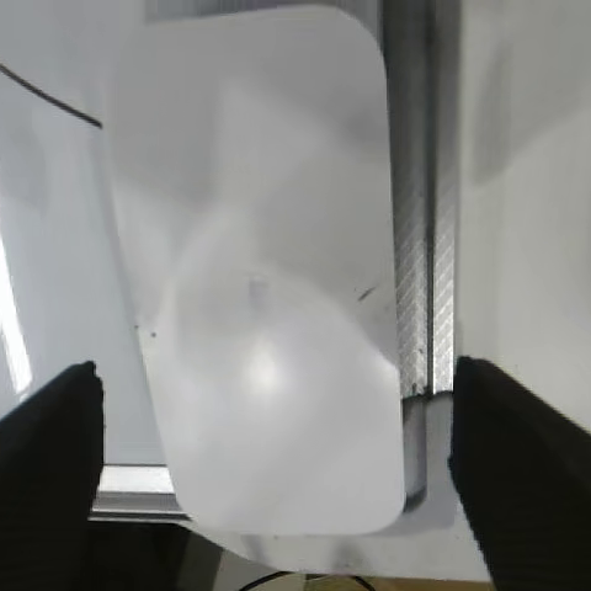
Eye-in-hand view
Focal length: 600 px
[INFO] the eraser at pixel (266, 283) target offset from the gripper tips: 0.1 centimeters left, 1.7 centimeters up and 1.8 centimeters forward.
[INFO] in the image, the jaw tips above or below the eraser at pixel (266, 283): Below.
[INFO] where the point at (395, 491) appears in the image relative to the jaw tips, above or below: Below.
